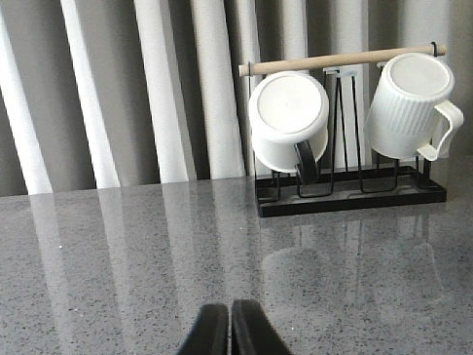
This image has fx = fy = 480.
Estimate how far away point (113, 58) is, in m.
0.742
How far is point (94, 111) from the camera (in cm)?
74.6
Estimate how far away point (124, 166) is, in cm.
78.6
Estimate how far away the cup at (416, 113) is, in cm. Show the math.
Physical span ≈ 11.6 cm
Edge pixels: (402, 158), (435, 58)
Span in the image = √((435 - 402)² + (158 - 58)²) = 105 px
Depth = focal length × physical span / span in the image = 480 × 11.6 / 105 = 53.0 cm
